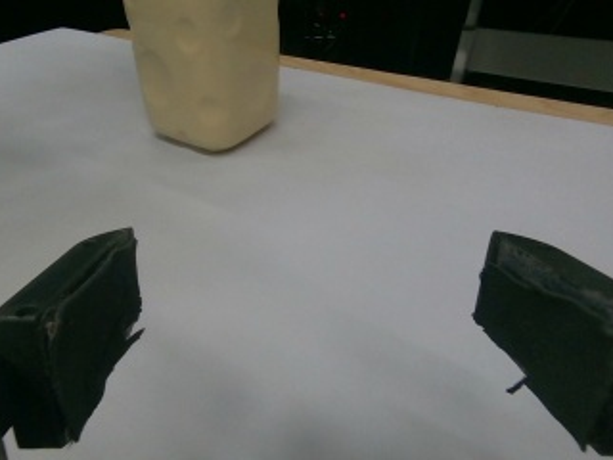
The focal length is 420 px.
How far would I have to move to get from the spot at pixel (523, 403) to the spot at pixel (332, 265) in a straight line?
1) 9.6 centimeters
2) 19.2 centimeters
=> 1
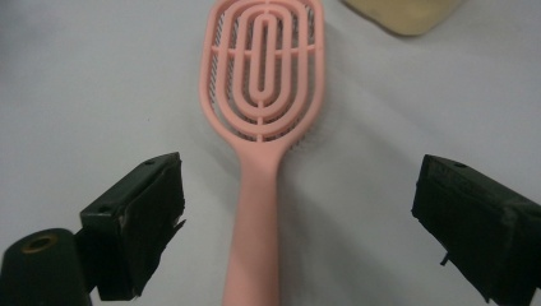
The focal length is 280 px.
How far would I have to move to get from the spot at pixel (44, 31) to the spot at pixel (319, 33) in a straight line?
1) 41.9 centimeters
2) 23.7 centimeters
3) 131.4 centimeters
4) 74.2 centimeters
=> 2
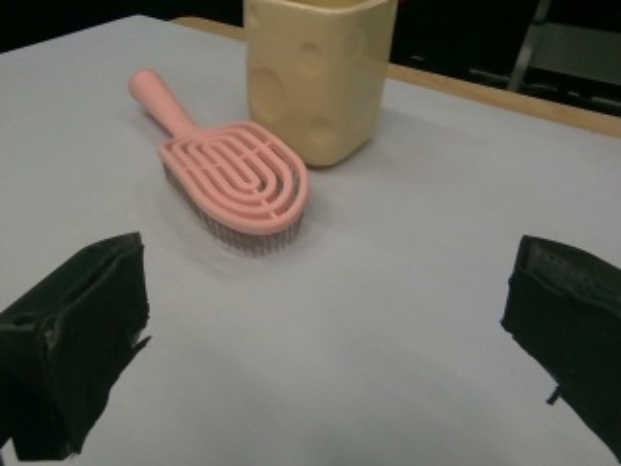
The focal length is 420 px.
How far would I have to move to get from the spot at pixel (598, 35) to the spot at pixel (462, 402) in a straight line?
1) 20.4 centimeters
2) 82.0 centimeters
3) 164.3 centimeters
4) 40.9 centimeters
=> 3
